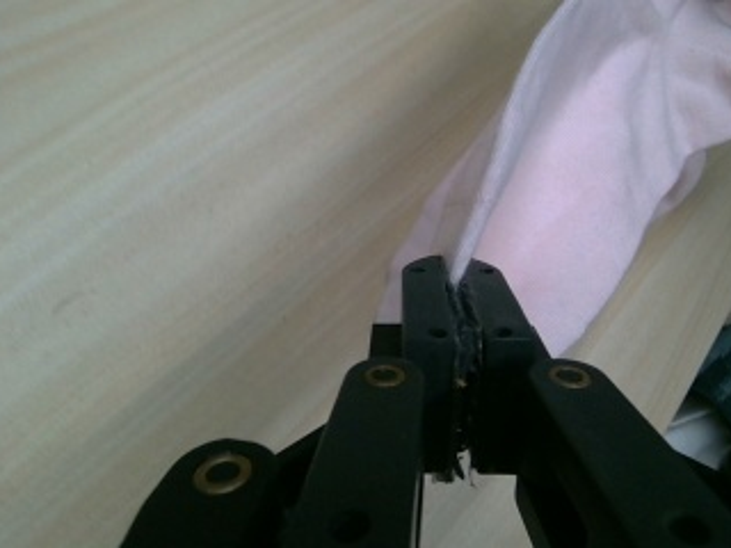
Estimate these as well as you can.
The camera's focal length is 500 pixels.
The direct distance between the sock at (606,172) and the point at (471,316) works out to 8.3 centimetres.
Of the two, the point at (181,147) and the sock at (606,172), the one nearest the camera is the sock at (606,172).
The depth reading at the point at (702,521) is 4.6 centimetres.
